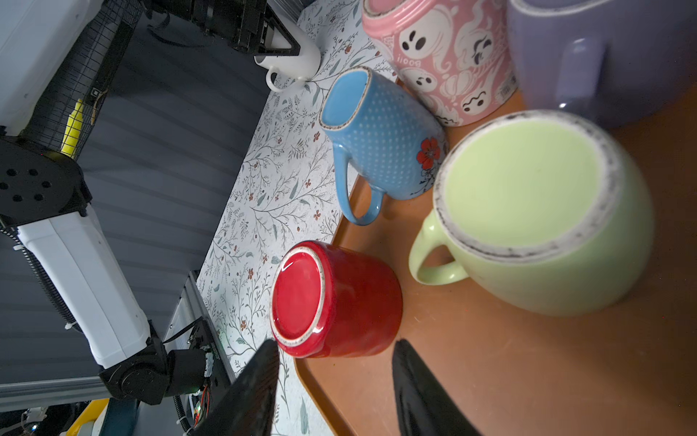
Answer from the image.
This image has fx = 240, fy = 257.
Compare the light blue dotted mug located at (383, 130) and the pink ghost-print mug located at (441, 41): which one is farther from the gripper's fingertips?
the pink ghost-print mug

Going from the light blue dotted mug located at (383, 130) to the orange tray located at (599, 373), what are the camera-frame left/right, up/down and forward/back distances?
10.5 centimetres right, then 13.7 centimetres down, then 5.2 centimetres back

